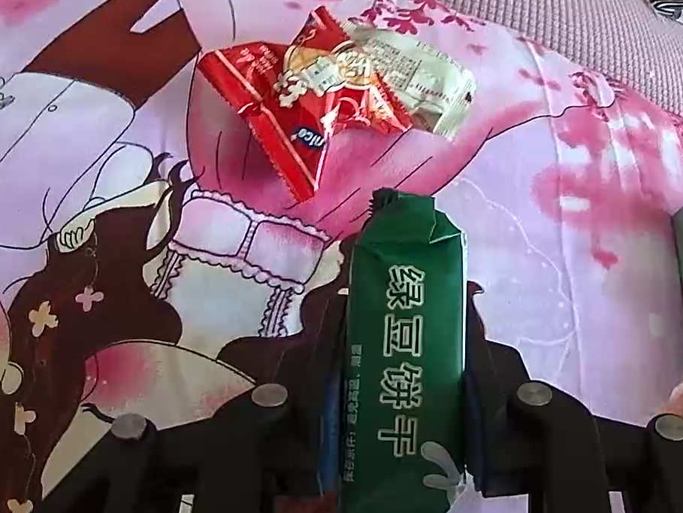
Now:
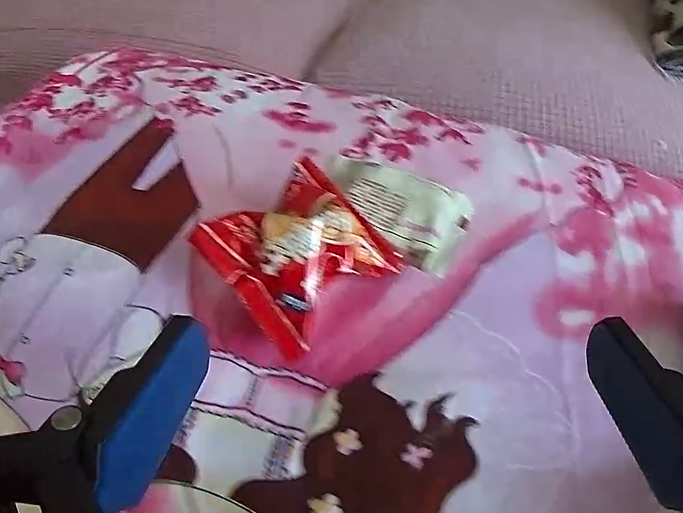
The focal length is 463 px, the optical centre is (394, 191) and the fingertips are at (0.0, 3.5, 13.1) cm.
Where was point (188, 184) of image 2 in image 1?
[189, 30]
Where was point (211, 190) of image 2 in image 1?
[214, 37]
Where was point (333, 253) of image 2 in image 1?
[348, 98]
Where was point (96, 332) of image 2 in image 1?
[77, 170]
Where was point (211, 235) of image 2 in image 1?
[224, 63]
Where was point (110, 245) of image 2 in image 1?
[100, 82]
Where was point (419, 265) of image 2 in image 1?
[428, 127]
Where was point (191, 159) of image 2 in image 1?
[192, 8]
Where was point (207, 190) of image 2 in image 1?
[210, 36]
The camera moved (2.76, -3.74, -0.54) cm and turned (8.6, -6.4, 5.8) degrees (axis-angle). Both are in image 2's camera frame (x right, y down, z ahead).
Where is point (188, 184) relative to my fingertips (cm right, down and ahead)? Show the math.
Match in image 1: (189, 30)
Lens distortion: too large to triangulate
Estimated depth ~ 24.9 cm
Right of the camera ~ -12.0 cm
Down from the camera ~ -0.4 cm
From the fingertips = (right, down, depth) - fingertips = (-12.0, -0.4, 24.9) - (0.0, 3.5, 13.1) = (-12.0, -3.9, 11.8) cm
If I closed now, would that point be between the fingertips? no
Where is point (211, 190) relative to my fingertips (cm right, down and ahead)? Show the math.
Match in image 1: (214, 37)
Lens distortion: too large to triangulate
Estimated depth ~ 25.0 cm
Right of the camera ~ -10.5 cm
Down from the camera ~ 0.0 cm
From the fingertips = (right, down, depth) - fingertips = (-10.5, 0.0, 25.0) - (0.0, 3.5, 13.1) = (-10.5, -3.5, 11.9) cm
If I closed now, would that point be between the fingertips? no
